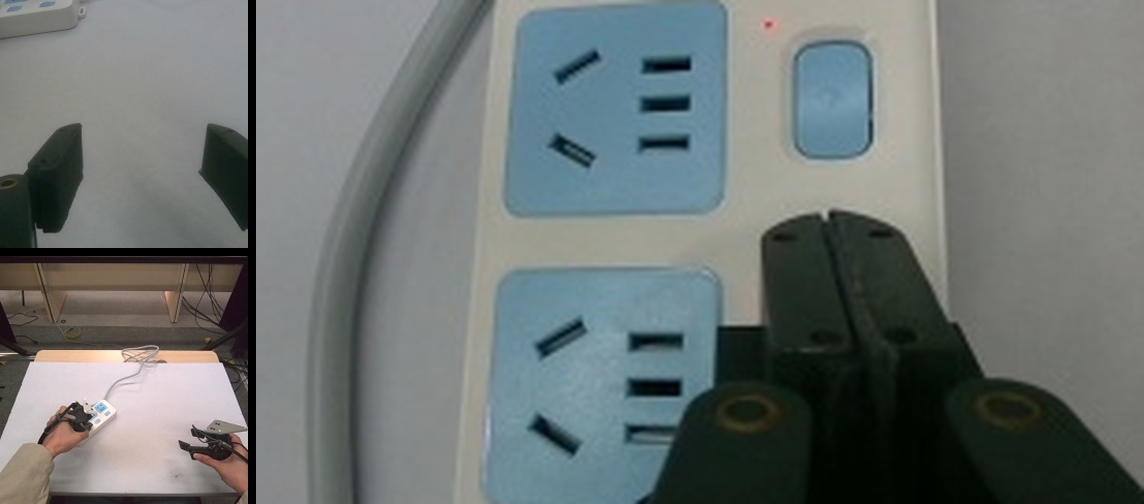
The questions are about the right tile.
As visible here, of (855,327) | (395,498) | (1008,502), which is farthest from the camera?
(395,498)

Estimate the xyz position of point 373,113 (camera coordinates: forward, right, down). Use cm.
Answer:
(17.1, -6.7, -2.9)

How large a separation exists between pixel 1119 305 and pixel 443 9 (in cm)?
14.2

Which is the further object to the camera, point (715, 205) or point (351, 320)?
point (351, 320)

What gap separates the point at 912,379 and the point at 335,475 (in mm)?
121

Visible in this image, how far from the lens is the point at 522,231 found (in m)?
0.125

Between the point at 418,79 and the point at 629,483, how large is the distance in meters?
0.099

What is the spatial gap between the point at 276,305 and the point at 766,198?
0.107 meters

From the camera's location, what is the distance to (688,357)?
0.380ft

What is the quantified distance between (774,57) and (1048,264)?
0.196 ft

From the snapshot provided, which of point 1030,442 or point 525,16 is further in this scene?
point 525,16

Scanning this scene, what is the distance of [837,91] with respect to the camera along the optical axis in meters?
0.119

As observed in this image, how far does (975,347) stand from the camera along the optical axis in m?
0.135

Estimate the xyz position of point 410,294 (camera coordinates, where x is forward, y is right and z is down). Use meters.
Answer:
(0.160, -0.055, 0.008)

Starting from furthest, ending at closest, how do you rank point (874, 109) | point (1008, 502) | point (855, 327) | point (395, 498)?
point (395, 498) → point (874, 109) → point (855, 327) → point (1008, 502)

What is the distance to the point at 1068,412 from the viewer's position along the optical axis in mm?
69

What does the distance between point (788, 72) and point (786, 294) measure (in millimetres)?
49

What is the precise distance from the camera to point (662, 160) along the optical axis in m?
0.122

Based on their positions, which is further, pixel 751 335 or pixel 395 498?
pixel 395 498

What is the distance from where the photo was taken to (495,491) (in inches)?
4.64

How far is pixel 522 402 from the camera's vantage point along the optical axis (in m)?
0.120

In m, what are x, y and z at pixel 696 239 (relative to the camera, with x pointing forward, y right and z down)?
(0.119, 0.000, -0.002)

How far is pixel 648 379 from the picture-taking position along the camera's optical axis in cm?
11.7
